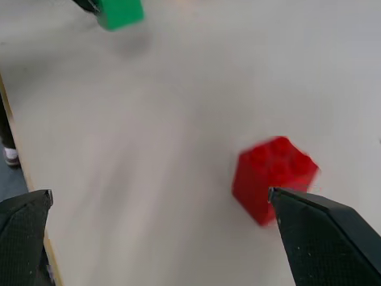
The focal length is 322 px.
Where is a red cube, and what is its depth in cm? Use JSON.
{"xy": [270, 178], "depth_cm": 17.6}
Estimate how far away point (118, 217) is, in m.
0.210
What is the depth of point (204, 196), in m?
0.216
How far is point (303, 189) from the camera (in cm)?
18.5
